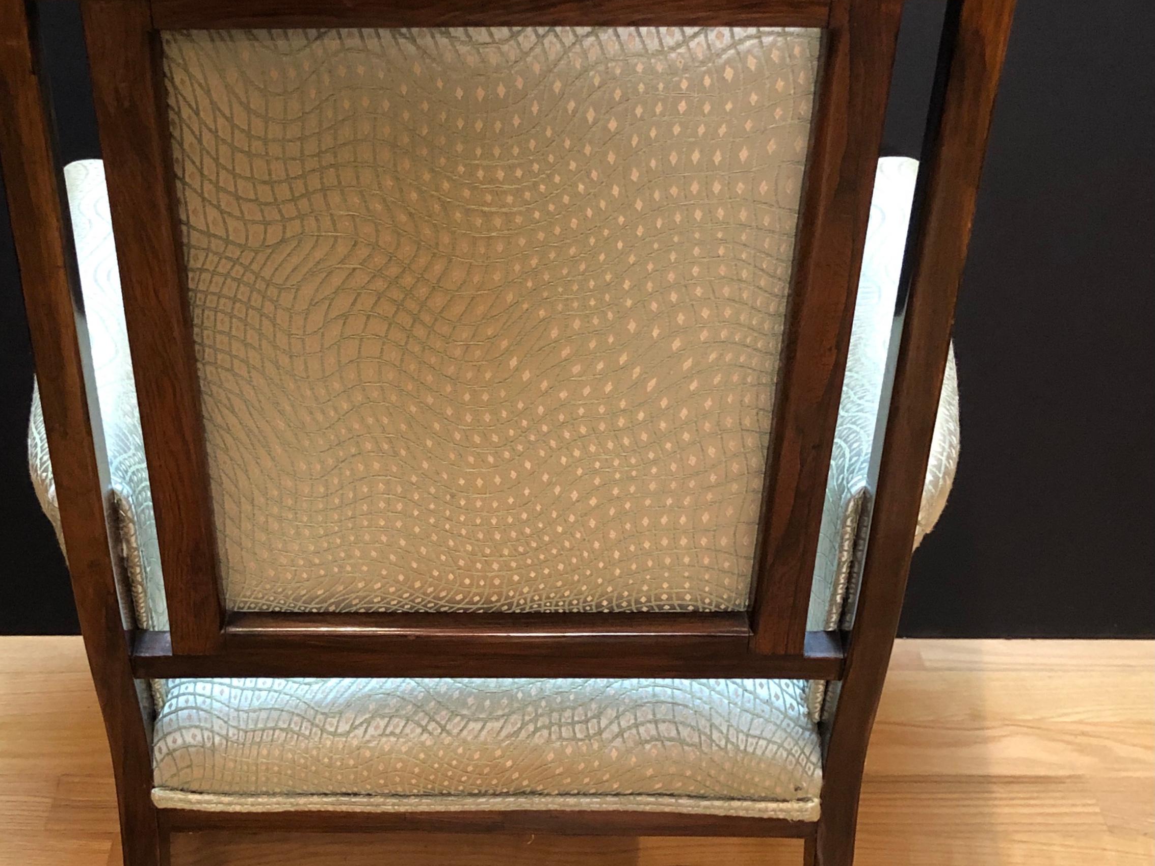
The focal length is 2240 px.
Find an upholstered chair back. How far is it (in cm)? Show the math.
Pixel: (489, 309)
Endpoints: (197, 358), (791, 254)
Size in the image = sqrt((791 - 197)^2 + (358 - 254)^2) = 603 px
Physical size: about 37.6 cm
Depth = focal length * physical size / size in the image = 2240 * 37.6 / 603 = 139.7 cm
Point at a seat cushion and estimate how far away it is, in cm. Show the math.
Pixel: (486, 743)
Endpoints: (154, 743), (817, 748)
Size in the image = sqrt((817 - 154)^2 + (748 - 743)^2) = 663 px
Physical size: about 48.2 cm
Depth = focal length * physical size / size in the image = 2240 * 48.2 / 663 = 162.8 cm
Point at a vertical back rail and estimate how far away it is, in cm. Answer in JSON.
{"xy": [64, 369], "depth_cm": 143.7}
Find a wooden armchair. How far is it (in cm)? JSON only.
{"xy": [492, 288], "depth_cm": 138.7}
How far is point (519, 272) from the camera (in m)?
1.380
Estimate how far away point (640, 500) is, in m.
1.499
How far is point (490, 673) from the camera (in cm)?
159.3
